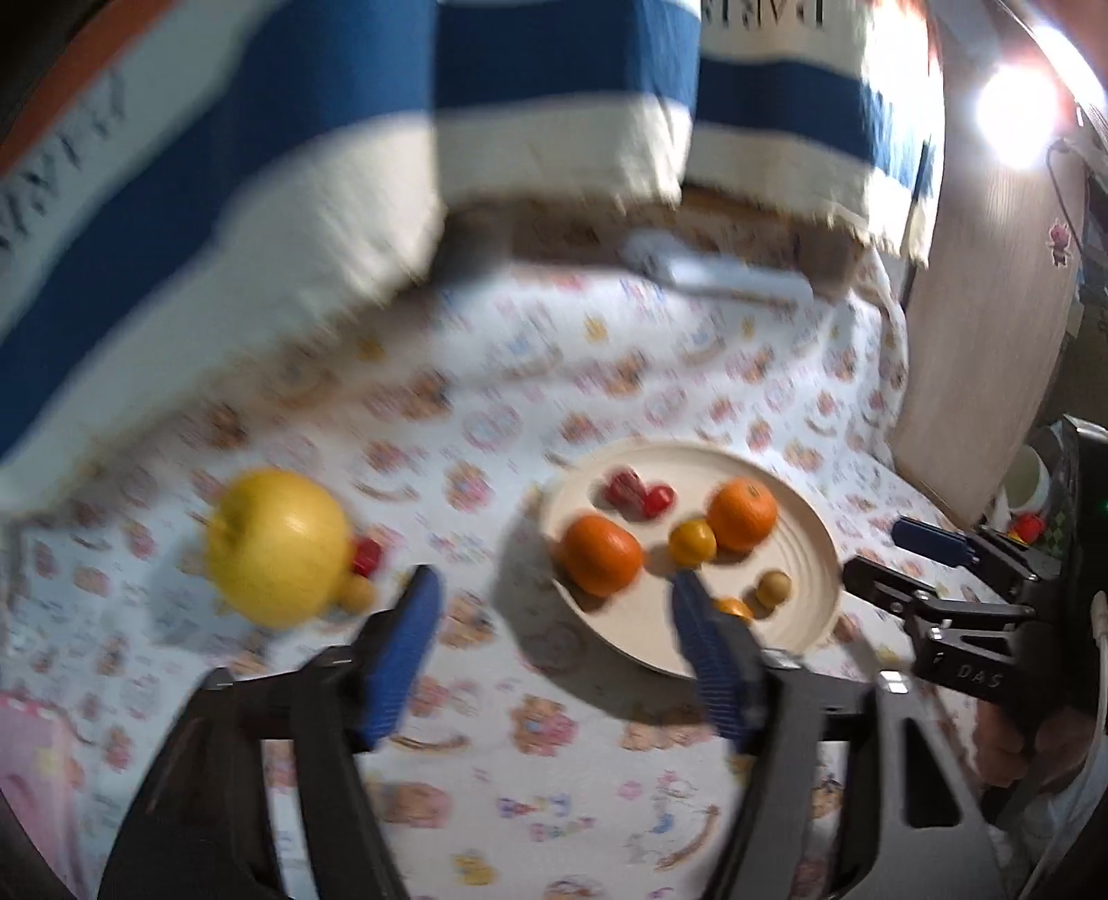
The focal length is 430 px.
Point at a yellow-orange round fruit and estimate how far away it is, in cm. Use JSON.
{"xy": [597, 554], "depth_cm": 20.6}
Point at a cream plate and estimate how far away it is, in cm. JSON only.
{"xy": [632, 620], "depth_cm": 21.6}
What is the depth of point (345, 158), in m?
0.08
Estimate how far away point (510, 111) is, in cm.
14.2
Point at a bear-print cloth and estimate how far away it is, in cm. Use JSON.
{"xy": [540, 767], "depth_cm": 15.6}
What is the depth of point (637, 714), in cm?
17.9
